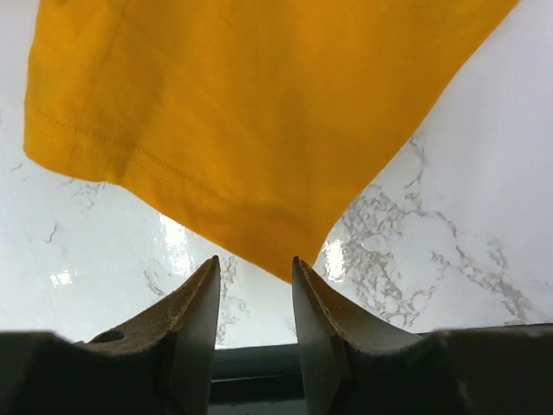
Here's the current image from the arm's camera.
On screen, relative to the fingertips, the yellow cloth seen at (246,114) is higher.
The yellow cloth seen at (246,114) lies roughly 2.6in from the fingertips.
